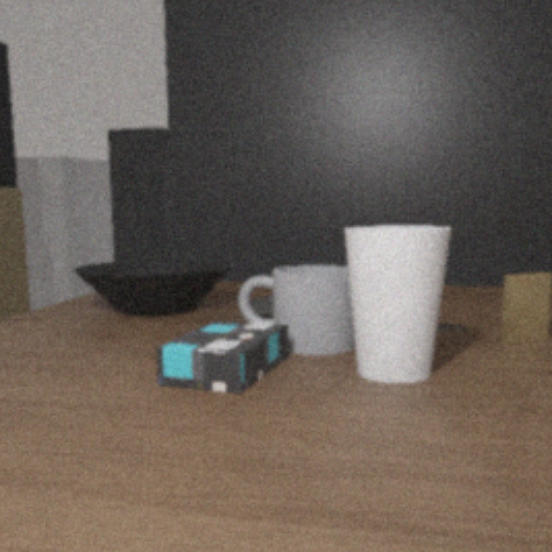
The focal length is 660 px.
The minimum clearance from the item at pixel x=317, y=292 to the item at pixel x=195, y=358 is 0.7 in.
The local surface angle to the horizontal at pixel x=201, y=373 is 90 degrees.
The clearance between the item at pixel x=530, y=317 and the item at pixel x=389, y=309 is 4.5 in.
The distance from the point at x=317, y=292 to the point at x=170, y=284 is 8.5 in.
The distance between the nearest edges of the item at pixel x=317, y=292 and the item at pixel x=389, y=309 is 1.6 in.
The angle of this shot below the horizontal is 7 degrees.
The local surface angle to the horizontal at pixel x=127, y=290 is 46 degrees.
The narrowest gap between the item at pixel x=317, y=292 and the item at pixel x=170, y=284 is 4.4 in.
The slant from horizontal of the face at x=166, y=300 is 46 degrees.
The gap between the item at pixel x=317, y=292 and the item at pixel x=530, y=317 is 5.0 in.
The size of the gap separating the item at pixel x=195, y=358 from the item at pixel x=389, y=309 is 2.3 in.
